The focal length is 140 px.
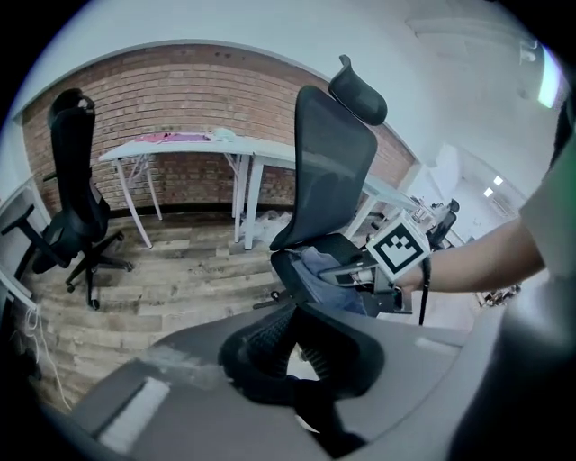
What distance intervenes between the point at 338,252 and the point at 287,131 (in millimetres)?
1093

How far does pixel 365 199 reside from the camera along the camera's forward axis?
206.7 centimetres

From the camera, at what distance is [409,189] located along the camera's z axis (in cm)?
207.8

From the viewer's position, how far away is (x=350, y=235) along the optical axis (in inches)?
44.78

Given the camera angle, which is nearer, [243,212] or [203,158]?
[203,158]

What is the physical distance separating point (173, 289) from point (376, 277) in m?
1.03

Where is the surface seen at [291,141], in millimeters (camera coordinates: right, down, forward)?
(-21, -871, 1084)

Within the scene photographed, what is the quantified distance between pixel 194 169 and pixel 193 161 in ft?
0.23

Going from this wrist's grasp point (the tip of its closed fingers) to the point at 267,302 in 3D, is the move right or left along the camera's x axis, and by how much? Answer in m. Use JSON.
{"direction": "left", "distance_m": 0.163}

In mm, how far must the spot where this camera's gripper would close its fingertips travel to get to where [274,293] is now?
529

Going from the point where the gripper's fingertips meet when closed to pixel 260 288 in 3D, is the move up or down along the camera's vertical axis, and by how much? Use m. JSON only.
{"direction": "down", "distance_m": 0.292}

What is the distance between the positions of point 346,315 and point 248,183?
135.2 cm

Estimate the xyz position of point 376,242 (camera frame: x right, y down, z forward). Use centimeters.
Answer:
(11.0, 0.7, 16.3)

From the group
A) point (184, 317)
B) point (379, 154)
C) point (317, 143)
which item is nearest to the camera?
point (317, 143)

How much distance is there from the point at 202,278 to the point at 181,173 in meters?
0.89

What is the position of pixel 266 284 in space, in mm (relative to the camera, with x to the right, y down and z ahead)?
(-184, 329, 899)

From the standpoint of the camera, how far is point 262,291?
2.815 ft

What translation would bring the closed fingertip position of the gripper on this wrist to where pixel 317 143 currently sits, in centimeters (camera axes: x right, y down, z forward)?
(6.2, -33.0, 23.9)

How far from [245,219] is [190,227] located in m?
0.51

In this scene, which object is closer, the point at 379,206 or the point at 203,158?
the point at 203,158

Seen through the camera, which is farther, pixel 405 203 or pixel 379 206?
pixel 379 206

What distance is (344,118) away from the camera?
35.6 cm

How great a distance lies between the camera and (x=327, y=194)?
47.9cm

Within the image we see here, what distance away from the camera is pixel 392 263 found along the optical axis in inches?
6.02

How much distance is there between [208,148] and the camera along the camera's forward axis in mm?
494

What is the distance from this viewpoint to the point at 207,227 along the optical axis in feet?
3.59

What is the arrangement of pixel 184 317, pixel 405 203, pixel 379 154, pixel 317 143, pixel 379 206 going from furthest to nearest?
pixel 379 206 > pixel 379 154 > pixel 405 203 > pixel 184 317 > pixel 317 143
